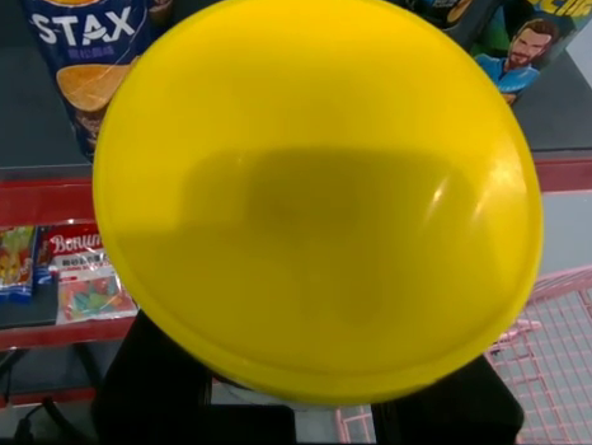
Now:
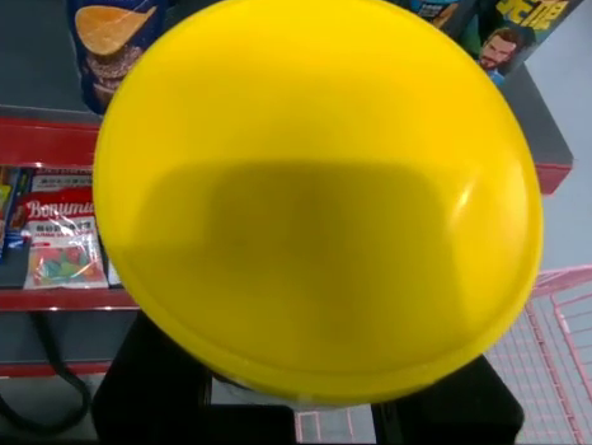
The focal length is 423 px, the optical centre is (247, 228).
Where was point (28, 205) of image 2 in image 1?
[52, 240]
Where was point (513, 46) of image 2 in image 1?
[548, 38]
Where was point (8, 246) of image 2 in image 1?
[37, 282]
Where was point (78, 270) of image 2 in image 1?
[106, 300]
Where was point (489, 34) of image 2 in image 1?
[518, 28]
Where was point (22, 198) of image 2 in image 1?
[46, 234]
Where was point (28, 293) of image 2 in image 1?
[61, 327]
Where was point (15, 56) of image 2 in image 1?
[11, 113]
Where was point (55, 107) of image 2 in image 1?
[54, 163]
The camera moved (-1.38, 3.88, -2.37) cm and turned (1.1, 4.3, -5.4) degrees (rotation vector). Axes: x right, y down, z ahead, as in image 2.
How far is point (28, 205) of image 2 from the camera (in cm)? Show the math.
Same point in image 1: (52, 240)
Lens distortion: small
Without the rotation = (52, 240) rotated by (-1.1, -4.3, 5.4) degrees = (11, 228)
Disparity in y = 228 − 205 = 23 px
Pixels from centre = 228 − 228 = 0 px
Depth = (focal length × move down − pixels from centre × move ahead) / disparity = (423 × 3.88 − 0 × (-2.37)) / 23 = (1641.24 − 0) / 23 = 1641.24 / 23 = 71.4 cm
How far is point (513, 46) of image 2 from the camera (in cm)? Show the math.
Same point in image 1: (548, 38)
Lens distortion: small
Without the rotation = (548, 38) rotated by (-1.1, -4.3, 5.4) degrees = (515, 83)
Disparity in y = 83 − 46 = 37 px
Pixels from centre = 83 − 228 = -145 px
Depth = (focal length × move down − pixels from centre × move ahead) / disparity = (423 × 3.88 − (-145) × (-2.37)) / 37 = (1641.24 − 343.65) / 37 = 1297.59 / 37 = 35.1 cm
